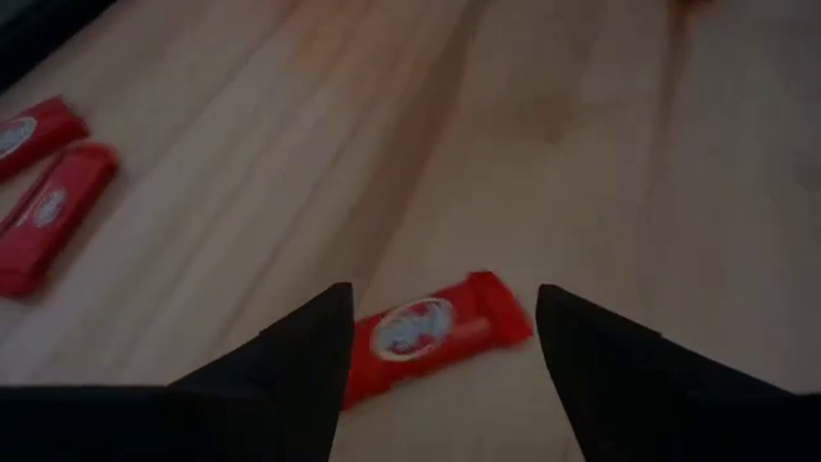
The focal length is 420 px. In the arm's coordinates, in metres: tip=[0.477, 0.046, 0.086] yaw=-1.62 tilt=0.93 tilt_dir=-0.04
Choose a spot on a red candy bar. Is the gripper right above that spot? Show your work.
Red candy bar: pixel (463, 321)
Spot straight below the gripper: (440, 379)
Gap right in the image ≈ 0.010 m
Gap up in the image ≈ 0.021 m
Image right, in the arm's axes = (cos(yaw), sin(yaw)) = (cos(-1.62), sin(-1.62)) = (-0.049, -0.999)
Image up, in the arm's axes = (-sin(yaw), cos(yaw)) = (0.999, -0.049)
Move = gap right × image right + gap up × image up = 0.010 × (-0.049, -0.999) + 0.021 × (0.999, -0.049) = (0.020, -0.011) m
Target = tip + move = (0.477, 0.046) + (0.020, -0.011) = (0.497, 0.035) m
Length of the move = √(0.020² + (-0.011)²) = 0.023 m
Lined up (within 0.02 m)? 0.023 ≥ 0.02, so no
